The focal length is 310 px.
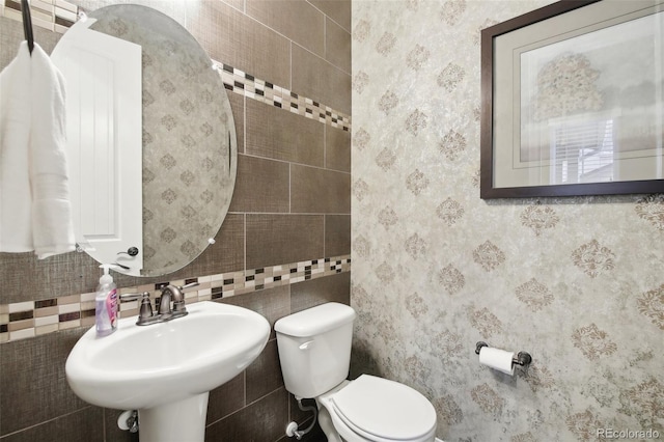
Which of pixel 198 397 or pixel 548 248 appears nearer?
pixel 198 397

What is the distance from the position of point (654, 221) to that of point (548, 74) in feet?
2.13

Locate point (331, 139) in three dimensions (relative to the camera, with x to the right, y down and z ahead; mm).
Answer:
(-3, -455, 1710)

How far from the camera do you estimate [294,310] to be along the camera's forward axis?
150cm

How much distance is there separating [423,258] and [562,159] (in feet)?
2.31

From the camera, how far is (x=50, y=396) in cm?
84

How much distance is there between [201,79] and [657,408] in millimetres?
1970

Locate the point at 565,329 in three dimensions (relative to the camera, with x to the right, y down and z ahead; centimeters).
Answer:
(90, 42, 117)

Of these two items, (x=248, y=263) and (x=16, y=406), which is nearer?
(x=16, y=406)

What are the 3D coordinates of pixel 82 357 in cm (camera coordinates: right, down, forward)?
(-58, 32, 72)

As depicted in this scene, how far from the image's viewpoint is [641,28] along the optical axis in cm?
103

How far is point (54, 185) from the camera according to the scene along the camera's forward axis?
2.18 feet

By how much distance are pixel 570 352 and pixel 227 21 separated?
1.86 meters

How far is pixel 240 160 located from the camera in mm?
1283

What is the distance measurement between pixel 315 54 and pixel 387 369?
5.73 feet

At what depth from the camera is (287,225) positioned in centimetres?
147

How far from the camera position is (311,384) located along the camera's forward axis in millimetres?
1364

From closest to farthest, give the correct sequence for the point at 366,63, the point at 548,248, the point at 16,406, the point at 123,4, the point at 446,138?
the point at 16,406
the point at 123,4
the point at 548,248
the point at 446,138
the point at 366,63

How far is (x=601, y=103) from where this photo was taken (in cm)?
110

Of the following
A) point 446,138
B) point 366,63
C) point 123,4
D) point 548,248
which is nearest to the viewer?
point 123,4

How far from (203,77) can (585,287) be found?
64.6 inches

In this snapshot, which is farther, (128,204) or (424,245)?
(424,245)

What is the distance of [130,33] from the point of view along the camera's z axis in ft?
3.28
